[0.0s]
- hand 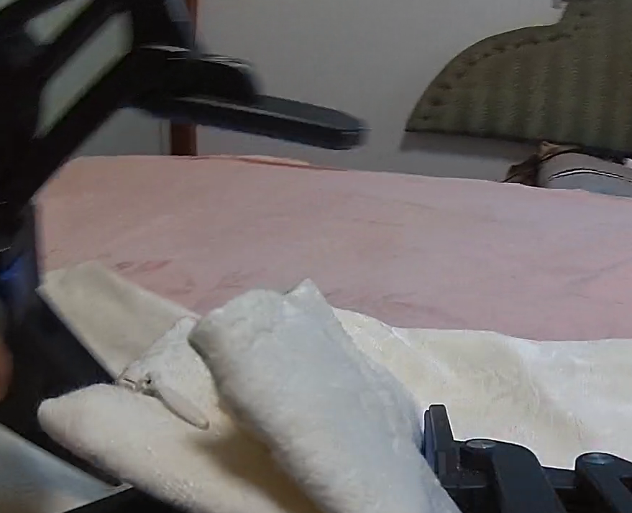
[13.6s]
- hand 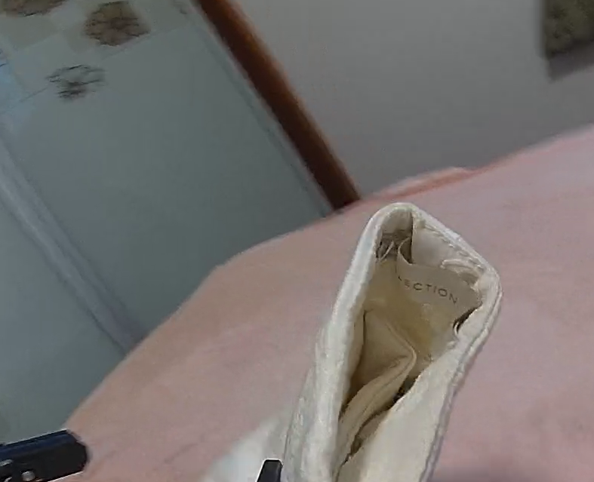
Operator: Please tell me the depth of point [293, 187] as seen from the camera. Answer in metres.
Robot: It's 1.673 meters away.
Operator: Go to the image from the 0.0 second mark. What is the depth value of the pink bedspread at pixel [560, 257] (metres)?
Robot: It's roughly 0.454 meters from the lens.
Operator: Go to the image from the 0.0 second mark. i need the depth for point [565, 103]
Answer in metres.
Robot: 1.288 meters, roughly.
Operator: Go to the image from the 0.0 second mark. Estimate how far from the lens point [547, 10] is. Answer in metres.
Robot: Around 1.274 meters.
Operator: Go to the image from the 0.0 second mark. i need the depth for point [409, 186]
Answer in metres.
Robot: Close to 0.690 meters.
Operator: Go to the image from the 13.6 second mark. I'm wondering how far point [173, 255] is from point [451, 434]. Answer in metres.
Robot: roughly 1.089 meters
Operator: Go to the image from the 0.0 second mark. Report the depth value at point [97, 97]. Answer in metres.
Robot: Depth: 0.107 meters.
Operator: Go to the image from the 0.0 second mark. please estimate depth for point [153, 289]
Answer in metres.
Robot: The depth is 0.415 meters.
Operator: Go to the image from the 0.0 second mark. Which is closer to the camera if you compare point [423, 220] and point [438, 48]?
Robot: Point [423, 220], it seems.
